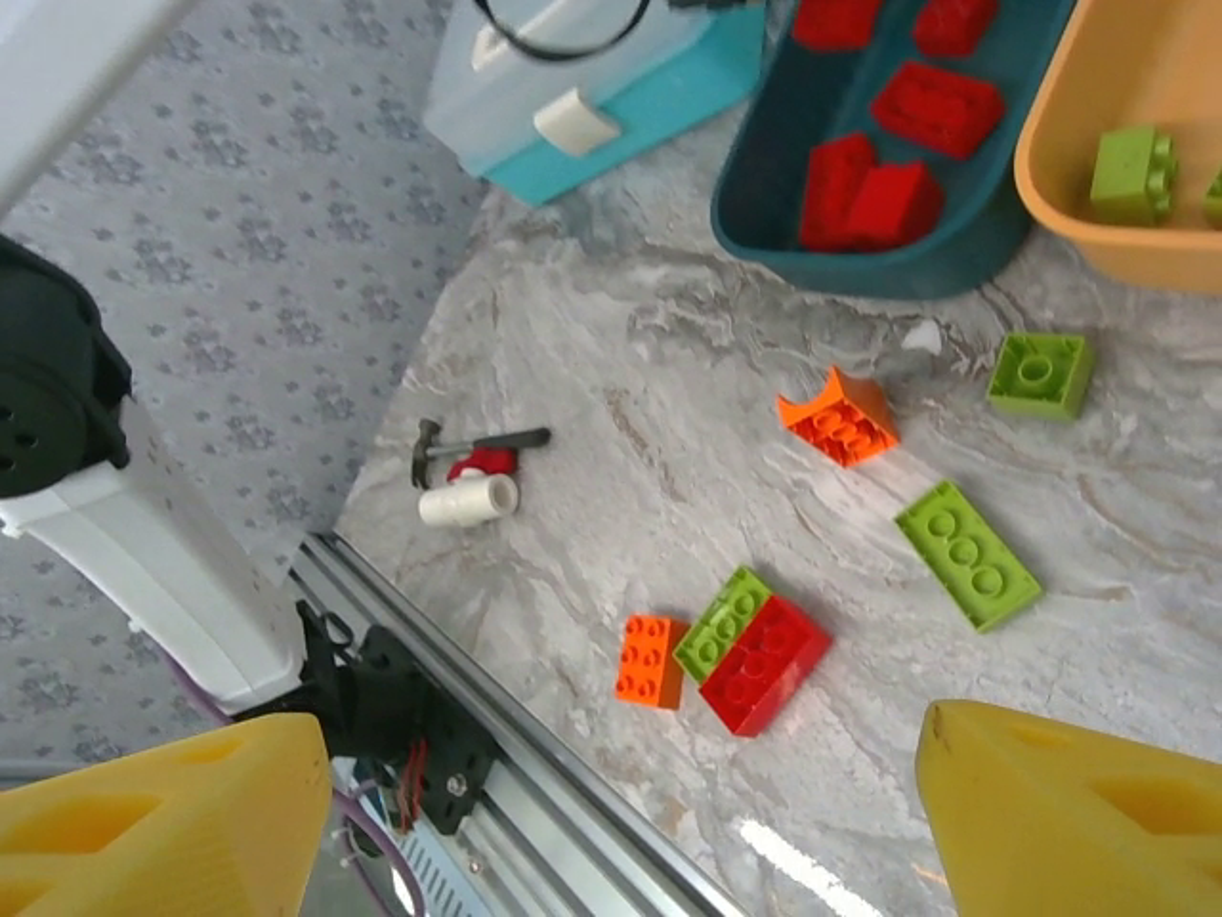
If the camera pans steadily, which direction, right or left, keeps the orange tub near (1138, 62) in view the longest?

Right

Splitting the photo down the middle, which half would be safe to throw away if the part of the orange tub near (1138, 62) is needed, left or right?

Left

As the camera sees it, on which side, left or right, is the green lego near (986, 581) free to be touched without a sideways swipe also catching the small white cylinder near (478, 497)?

Right

Which horizontal direction in the image must a gripper holding the green lego near (986, 581) go to deliver it to the orange brick near (652, 677), right or left?

Left

